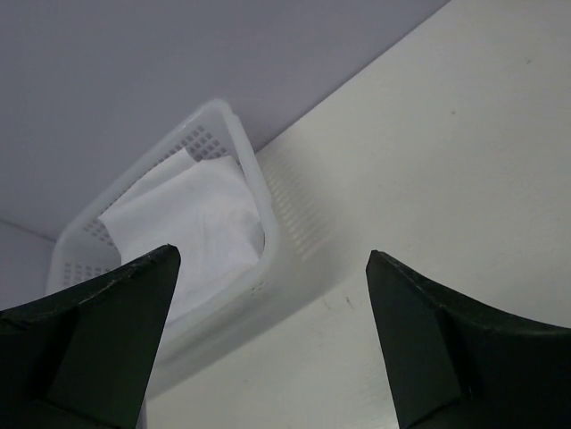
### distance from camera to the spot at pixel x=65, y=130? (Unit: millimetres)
It's about 412 millimetres away.

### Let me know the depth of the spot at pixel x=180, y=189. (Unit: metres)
Approximately 0.461 metres.

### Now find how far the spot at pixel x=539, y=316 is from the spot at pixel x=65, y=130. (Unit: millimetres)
I get 508 millimetres.

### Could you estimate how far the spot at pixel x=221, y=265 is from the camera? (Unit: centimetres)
The depth is 40.0 centimetres.

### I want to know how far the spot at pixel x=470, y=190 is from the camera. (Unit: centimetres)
That's 32.4 centimetres.

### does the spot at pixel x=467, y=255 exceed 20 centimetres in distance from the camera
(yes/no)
yes

